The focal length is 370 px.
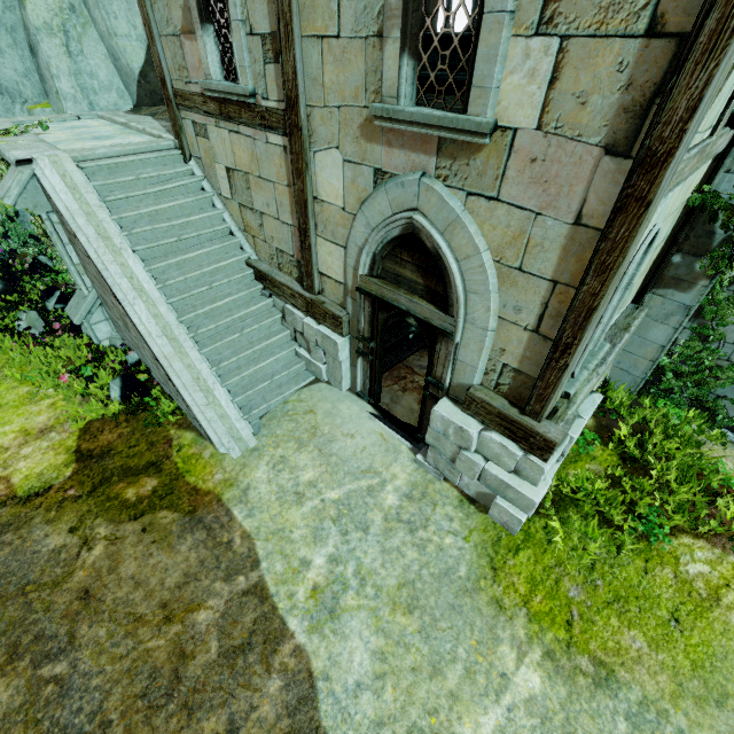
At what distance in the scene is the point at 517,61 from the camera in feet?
9.95

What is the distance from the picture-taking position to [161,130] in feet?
27.1

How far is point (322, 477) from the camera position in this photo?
6.06 m

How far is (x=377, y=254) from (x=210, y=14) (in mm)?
4414

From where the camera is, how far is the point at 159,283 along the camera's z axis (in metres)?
6.69

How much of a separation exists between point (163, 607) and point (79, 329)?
734cm

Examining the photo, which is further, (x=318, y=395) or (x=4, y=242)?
(x=4, y=242)

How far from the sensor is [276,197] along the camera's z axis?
625 cm

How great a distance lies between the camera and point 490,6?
2.96m

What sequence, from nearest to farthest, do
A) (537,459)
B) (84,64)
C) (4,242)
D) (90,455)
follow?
1. (537,459)
2. (90,455)
3. (84,64)
4. (4,242)

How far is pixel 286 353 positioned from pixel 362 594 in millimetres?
4504

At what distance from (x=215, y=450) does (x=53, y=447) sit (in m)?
2.81

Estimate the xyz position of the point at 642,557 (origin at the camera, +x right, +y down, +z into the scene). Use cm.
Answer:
(375, 259, 498)

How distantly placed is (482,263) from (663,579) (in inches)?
188

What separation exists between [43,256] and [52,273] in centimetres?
60

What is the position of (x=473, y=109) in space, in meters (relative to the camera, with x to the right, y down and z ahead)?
(0.99, -2.39, 3.41)

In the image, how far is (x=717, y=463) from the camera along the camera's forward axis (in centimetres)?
563

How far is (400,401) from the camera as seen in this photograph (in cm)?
710

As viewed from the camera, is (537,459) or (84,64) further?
(84,64)

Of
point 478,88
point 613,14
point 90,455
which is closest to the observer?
point 613,14

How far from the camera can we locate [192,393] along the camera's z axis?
628 cm

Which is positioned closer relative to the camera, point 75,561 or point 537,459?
point 537,459

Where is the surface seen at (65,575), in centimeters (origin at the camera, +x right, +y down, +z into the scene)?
(-401, 277, 489)
